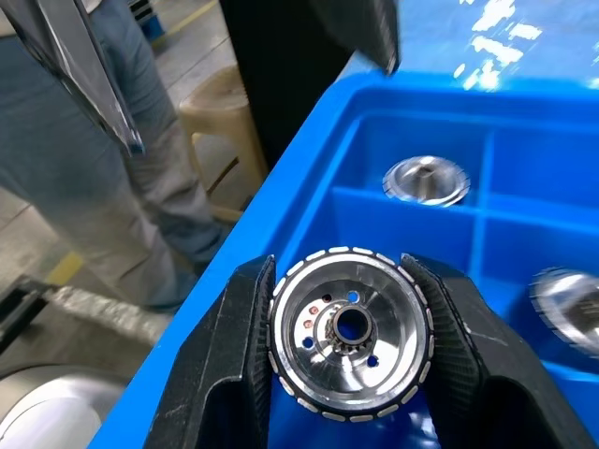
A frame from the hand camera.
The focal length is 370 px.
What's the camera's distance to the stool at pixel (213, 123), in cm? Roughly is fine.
86 centimeters
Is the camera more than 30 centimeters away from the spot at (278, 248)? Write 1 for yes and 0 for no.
0
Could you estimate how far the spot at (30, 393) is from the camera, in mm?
241 millimeters
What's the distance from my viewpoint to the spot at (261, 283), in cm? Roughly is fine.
8 centimeters
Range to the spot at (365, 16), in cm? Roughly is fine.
9 centimeters
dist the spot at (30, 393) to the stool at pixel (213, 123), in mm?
710 millimeters
